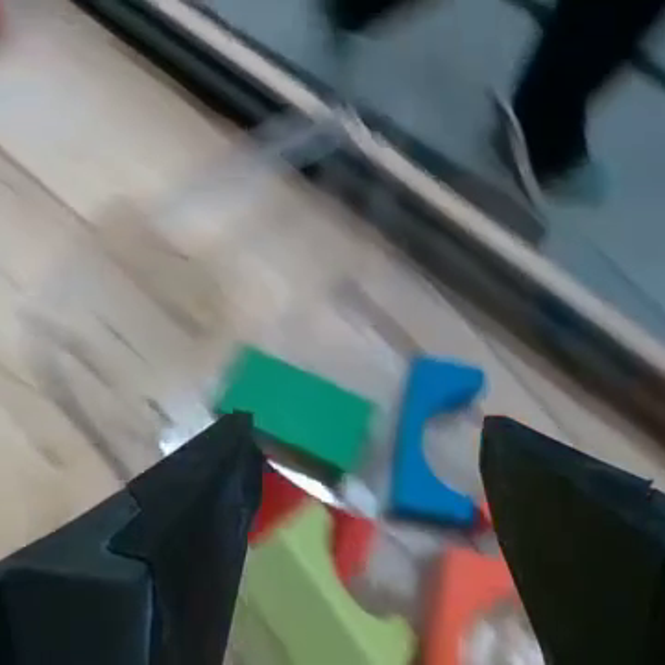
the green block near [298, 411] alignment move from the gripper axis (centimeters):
left 1.8, then down 5.2
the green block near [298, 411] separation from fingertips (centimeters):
12.1
